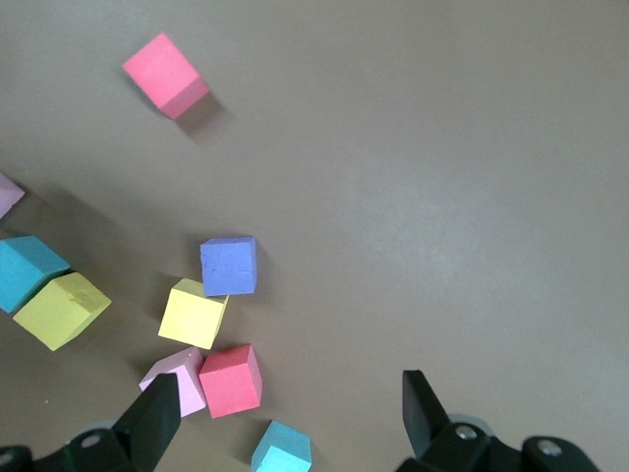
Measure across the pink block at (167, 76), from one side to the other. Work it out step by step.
Actual span ~ 5.9 cm
Opposite edges: (146, 94), (187, 60)
Span in the image = sqrt((187 - 146)**2 + (94 - 60)**2) = 53 px
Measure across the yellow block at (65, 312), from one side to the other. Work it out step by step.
Actual span ~ 6.5 cm
Opposite edges: (42, 289), (82, 329)
Span in the image = sqrt((82 - 42)**2 + (329 - 289)**2) = 57 px
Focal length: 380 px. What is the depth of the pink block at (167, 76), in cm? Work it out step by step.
Depth = focal length * actual span / span in the image = 380 * 5.9 / 53 = 42.3 cm
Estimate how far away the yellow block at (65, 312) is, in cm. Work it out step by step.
Depth = focal length * actual span / span in the image = 380 * 6.5 / 57 = 43.3 cm
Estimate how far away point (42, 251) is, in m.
0.46
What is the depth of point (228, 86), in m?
0.48
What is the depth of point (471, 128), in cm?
51.1
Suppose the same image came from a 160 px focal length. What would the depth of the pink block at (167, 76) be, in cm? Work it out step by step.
Depth = focal length * actual span / span in the image = 160 * 5.9 / 53 = 17.8 cm
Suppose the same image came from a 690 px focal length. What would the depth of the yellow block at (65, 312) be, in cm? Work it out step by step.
Depth = focal length * actual span / span in the image = 690 * 6.5 / 57 = 78.7 cm
